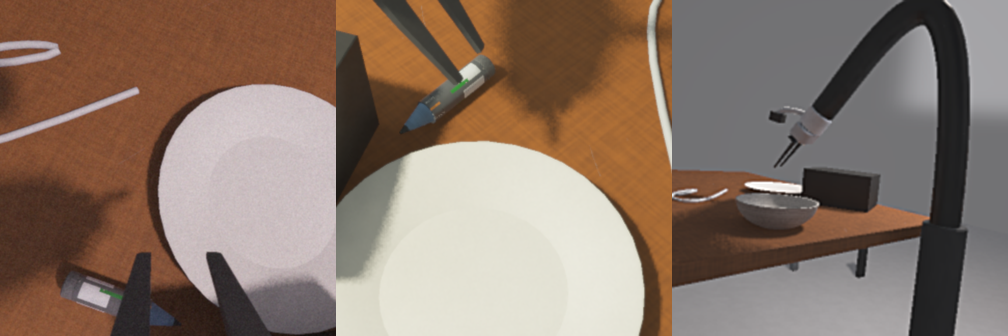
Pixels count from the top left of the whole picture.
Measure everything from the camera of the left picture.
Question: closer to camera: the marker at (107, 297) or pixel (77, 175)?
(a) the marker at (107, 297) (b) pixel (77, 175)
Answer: a

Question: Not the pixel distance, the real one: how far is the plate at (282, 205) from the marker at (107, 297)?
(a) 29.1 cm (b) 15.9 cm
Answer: b

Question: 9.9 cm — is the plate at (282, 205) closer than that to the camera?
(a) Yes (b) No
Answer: b

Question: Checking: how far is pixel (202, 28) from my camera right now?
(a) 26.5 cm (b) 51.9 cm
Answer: a

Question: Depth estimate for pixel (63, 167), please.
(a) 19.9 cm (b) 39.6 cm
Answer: a

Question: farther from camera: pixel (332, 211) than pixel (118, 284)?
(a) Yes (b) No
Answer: a

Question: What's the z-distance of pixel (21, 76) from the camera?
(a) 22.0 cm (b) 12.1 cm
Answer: a

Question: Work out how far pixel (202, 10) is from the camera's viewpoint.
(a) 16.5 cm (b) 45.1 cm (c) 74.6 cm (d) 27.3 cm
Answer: d

